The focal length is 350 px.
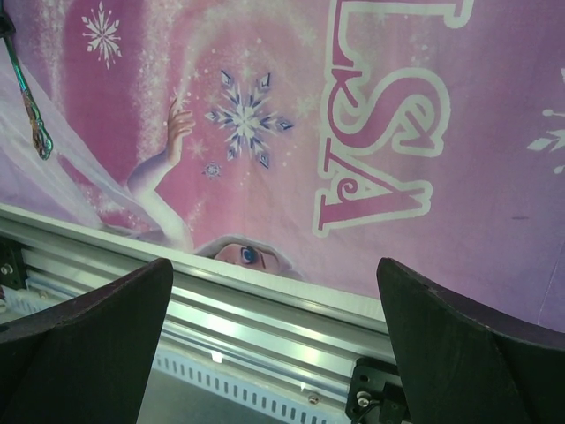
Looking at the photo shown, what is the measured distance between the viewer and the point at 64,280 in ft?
1.342

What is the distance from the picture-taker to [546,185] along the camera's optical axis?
7.67 inches

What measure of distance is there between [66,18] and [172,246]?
19.9cm

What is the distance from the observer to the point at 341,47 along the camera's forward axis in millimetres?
203

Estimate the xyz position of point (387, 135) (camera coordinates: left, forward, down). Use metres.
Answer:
(-0.066, 0.216, -0.050)

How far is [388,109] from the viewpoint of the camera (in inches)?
8.23

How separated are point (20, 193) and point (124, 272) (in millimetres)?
143

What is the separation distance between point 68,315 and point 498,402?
0.097 meters

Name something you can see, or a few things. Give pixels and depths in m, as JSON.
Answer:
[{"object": "fork", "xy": [28, 101], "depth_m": 0.315}]

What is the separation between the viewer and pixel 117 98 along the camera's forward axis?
0.276 m

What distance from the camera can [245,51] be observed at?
223 millimetres

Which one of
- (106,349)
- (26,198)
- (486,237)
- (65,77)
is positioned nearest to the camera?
(106,349)

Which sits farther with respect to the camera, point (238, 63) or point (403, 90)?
point (238, 63)

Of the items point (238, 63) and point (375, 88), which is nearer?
point (375, 88)

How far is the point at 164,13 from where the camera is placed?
23.3cm

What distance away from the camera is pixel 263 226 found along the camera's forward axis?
0.893 ft

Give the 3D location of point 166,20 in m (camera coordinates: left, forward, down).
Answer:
(0.079, 0.234, -0.133)

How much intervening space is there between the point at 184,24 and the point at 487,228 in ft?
0.780
